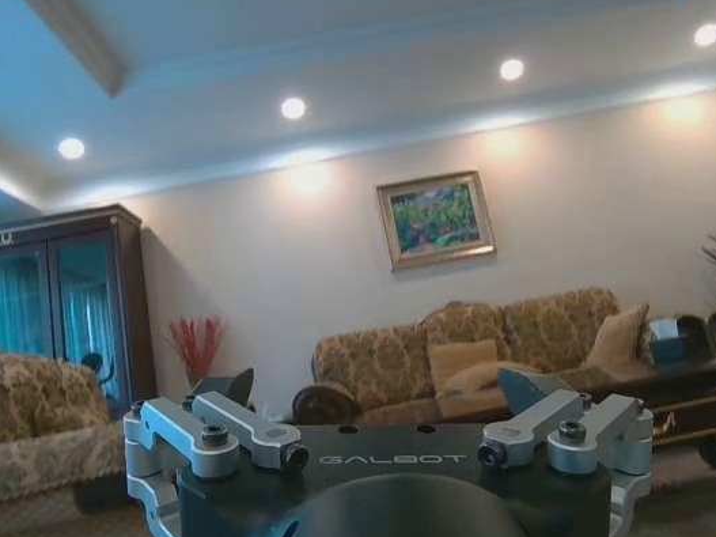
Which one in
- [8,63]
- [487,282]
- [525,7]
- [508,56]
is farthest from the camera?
[487,282]

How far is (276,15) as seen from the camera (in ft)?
9.600

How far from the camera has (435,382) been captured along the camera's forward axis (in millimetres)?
3389

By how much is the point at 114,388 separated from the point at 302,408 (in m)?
1.370

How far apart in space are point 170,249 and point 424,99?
87.71 inches

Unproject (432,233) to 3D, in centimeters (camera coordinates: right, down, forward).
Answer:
(56.2, -26.8, 405.1)

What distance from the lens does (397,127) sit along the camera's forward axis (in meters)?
4.206

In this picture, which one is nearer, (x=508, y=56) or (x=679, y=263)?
(x=508, y=56)

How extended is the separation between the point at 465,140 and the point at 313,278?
5.286 ft

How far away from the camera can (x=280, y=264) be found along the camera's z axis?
13.149 feet

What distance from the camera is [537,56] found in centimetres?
370.1

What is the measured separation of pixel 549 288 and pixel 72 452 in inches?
132.56

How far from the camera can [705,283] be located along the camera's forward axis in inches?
156.44

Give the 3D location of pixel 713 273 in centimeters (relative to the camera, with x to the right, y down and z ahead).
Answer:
(263.5, 3.9, 398.8)

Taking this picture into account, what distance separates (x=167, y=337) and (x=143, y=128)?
1496 millimetres

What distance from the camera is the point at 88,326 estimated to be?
355.7 cm

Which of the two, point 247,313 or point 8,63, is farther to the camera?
point 247,313

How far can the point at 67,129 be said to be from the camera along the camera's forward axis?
3.451m

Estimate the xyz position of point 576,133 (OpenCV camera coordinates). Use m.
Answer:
(1.724, -1.063, 4.217)

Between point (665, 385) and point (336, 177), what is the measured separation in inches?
114.32

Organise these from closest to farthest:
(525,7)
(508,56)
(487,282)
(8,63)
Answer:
(8,63) < (525,7) < (508,56) < (487,282)

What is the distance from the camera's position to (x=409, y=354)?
11.689 feet

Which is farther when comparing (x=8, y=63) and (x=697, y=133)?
(x=697, y=133)
